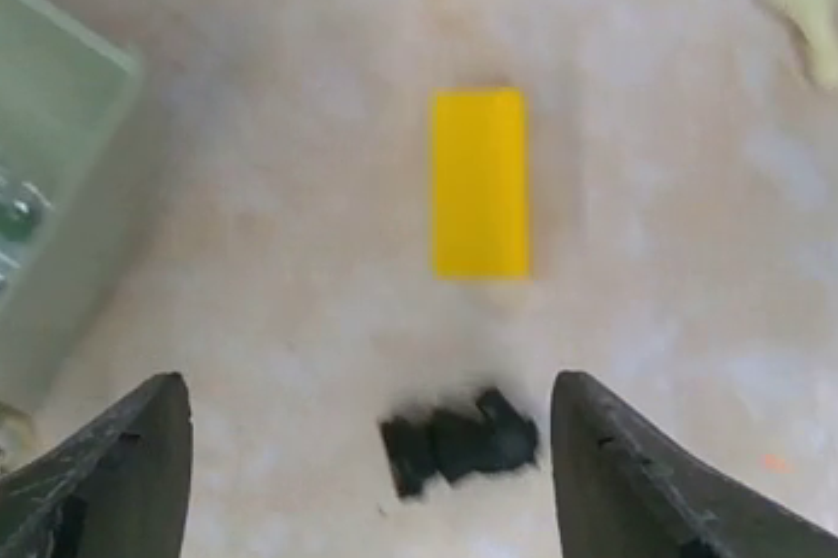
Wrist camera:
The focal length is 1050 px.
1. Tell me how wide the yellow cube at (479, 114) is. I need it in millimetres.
~24 millimetres.
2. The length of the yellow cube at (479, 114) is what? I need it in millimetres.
~49 millimetres.
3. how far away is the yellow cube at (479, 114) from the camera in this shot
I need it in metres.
~0.276 metres.
